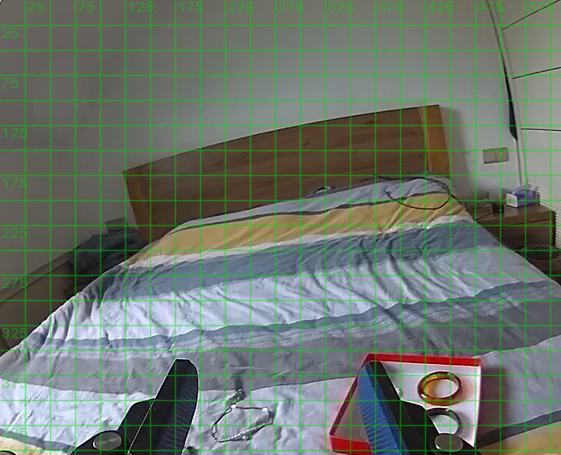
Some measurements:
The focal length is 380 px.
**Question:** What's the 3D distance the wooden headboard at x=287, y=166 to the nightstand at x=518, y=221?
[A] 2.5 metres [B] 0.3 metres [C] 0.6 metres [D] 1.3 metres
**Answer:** [D] 1.3 metres

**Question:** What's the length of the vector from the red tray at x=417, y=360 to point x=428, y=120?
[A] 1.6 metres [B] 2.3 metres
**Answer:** [A] 1.6 metres

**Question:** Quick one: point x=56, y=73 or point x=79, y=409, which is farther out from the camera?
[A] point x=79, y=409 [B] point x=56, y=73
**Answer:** [B] point x=56, y=73

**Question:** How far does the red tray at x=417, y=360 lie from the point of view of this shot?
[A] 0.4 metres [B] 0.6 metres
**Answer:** [B] 0.6 metres

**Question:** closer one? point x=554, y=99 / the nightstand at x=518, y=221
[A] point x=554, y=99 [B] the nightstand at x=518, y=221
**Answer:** [A] point x=554, y=99

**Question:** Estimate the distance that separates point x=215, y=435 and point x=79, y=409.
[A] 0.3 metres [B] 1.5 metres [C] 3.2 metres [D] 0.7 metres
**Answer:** [A] 0.3 metres

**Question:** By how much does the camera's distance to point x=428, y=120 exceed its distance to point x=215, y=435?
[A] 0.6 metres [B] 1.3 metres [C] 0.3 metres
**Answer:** [B] 1.3 metres

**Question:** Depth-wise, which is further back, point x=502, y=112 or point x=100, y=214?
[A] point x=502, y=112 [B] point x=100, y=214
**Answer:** [B] point x=100, y=214

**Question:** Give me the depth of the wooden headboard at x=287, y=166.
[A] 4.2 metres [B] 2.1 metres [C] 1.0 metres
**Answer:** [B] 2.1 metres

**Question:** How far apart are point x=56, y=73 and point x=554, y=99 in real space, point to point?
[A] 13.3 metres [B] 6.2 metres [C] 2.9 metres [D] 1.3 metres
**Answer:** [C] 2.9 metres

